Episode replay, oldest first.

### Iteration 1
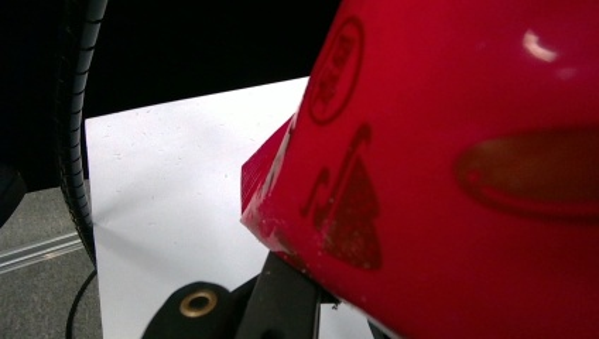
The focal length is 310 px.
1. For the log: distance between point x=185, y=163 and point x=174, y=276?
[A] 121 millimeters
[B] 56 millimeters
[A] 121 millimeters

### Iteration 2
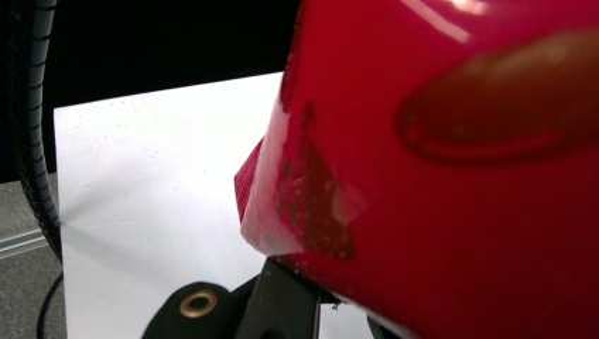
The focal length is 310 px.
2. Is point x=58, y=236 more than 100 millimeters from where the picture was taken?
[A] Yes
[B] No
[A] Yes
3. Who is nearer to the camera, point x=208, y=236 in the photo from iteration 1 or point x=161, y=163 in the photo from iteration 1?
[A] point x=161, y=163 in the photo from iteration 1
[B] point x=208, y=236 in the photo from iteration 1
[B] point x=208, y=236 in the photo from iteration 1
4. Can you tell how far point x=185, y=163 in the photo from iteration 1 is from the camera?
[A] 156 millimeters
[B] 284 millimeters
[B] 284 millimeters
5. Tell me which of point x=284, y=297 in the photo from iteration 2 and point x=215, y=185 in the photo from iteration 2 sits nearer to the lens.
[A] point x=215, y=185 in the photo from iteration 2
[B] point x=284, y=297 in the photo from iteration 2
[B] point x=284, y=297 in the photo from iteration 2
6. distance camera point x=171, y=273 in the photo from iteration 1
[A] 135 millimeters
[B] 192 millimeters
[B] 192 millimeters
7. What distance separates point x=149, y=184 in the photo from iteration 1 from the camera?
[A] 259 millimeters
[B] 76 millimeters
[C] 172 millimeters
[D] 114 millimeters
[A] 259 millimeters
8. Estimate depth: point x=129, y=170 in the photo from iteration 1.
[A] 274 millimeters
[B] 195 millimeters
[A] 274 millimeters
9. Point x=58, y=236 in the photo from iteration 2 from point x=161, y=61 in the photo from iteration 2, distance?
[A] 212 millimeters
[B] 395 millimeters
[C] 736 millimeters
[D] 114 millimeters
[C] 736 millimeters
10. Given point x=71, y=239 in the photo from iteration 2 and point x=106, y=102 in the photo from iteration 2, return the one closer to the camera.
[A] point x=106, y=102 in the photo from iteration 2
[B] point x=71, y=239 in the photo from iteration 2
[B] point x=71, y=239 in the photo from iteration 2
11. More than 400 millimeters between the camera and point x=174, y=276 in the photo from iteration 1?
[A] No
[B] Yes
[A] No
